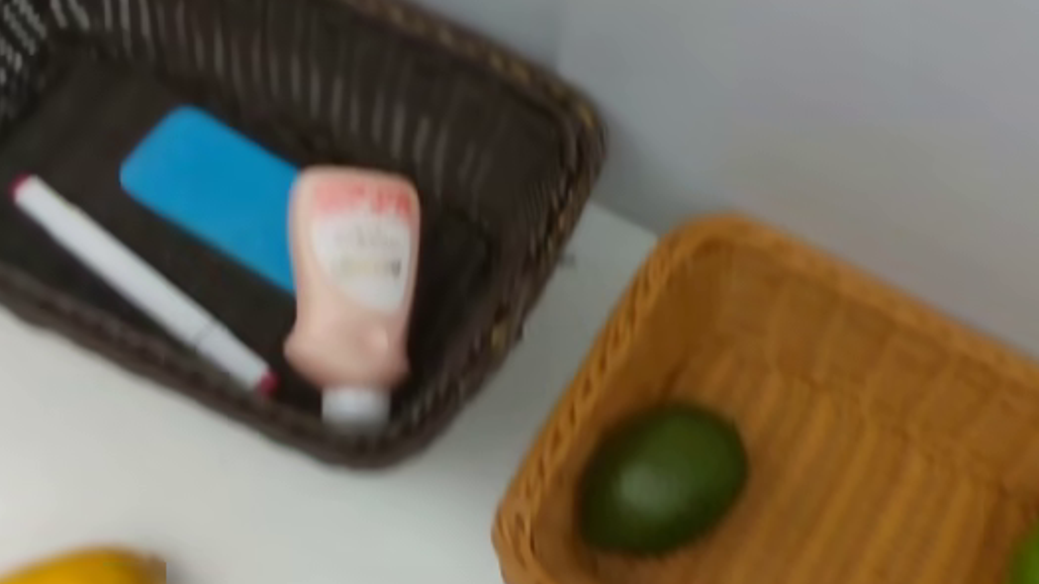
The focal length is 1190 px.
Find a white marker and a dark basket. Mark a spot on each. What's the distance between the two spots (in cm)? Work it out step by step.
White marker: at (145, 286), depth ~ 52.2 cm
Dark basket: at (335, 44), depth ~ 53.0 cm
Gap across the image ~ 13.4 cm
Depth gap = 53.0 - 52.2 = 0.8 cm
Total distance = sqrt(gap across the image**2 + depth gap**2) = sqrt(13.4**2 + 0.8**2) = 13.4 cm
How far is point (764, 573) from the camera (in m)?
0.526
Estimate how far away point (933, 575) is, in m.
0.542
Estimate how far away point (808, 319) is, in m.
0.537
